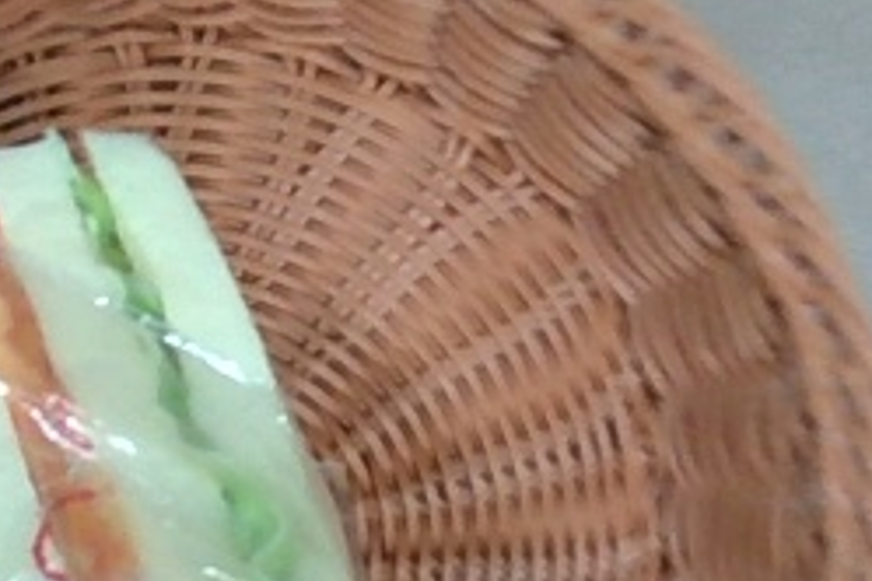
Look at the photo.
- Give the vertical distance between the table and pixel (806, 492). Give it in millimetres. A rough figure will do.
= 48
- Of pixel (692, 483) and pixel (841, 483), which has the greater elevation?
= pixel (841, 483)
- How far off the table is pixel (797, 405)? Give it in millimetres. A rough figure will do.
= 50
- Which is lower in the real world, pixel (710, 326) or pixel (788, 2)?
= pixel (788, 2)
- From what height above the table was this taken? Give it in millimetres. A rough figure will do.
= 299
